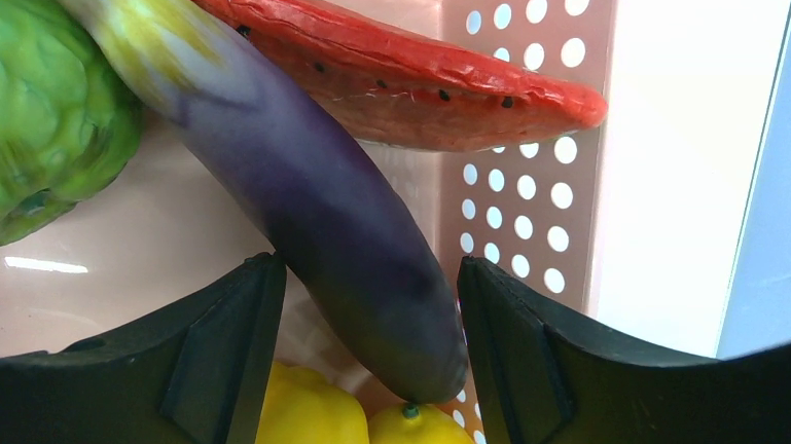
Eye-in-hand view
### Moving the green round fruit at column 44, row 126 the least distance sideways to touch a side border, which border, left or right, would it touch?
left

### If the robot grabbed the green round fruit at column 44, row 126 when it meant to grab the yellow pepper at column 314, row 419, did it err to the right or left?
left

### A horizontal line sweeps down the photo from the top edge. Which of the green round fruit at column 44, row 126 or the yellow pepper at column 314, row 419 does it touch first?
the green round fruit

